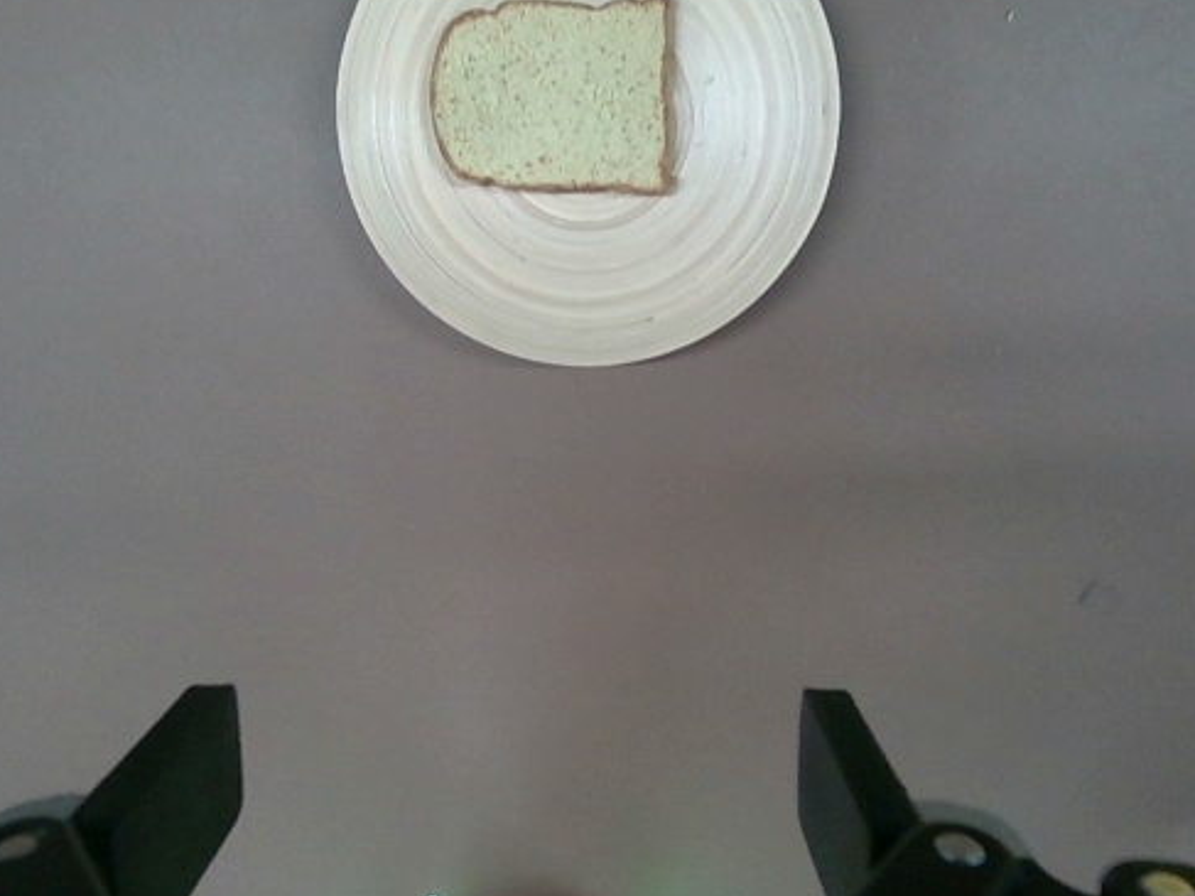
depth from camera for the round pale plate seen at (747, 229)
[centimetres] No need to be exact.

59 centimetres.

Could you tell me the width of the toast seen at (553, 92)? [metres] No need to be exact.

0.14 metres.

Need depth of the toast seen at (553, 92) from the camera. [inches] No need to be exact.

23 inches.

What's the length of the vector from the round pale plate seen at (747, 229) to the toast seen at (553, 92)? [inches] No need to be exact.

6 inches.

